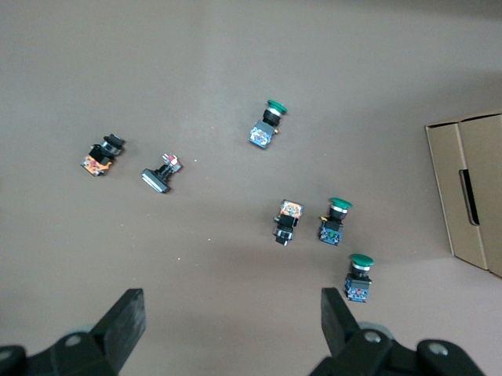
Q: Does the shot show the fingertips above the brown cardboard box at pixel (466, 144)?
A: no
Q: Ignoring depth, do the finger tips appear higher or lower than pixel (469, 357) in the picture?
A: higher
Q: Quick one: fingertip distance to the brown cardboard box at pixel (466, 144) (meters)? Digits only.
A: 0.436
